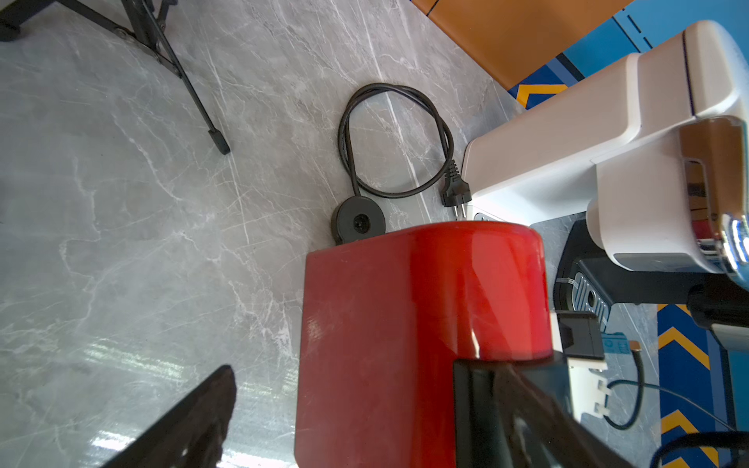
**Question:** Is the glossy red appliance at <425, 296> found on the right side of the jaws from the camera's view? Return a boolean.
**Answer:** True

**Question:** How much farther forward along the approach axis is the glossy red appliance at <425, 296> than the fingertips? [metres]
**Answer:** 0.036 metres.

